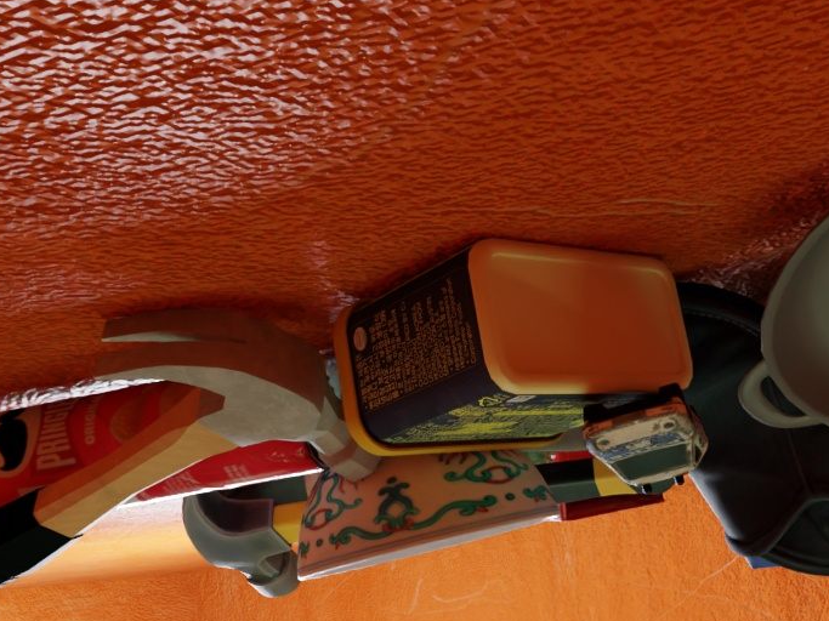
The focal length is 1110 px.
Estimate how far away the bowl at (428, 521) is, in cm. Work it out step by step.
Endpoints: (295, 543), (547, 485)
Physical size: about 14.1 cm
Apparent size = sqrt((547 - 295)^2 + (543 - 485)^2) = 259 px
Depth = focal length * physical size / apparent size = 1110 * 14.1 / 259 = 60.4 cm
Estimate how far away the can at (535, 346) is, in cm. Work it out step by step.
Endpoints: (336, 355), (686, 332)
Physical size: about 16.6 cm
Apparent size = sqrt((686 - 336)^2 + (355 - 332)^2) = 351 px
Depth = focal length * physical size / apparent size = 1110 * 16.6 / 351 = 52.5 cm
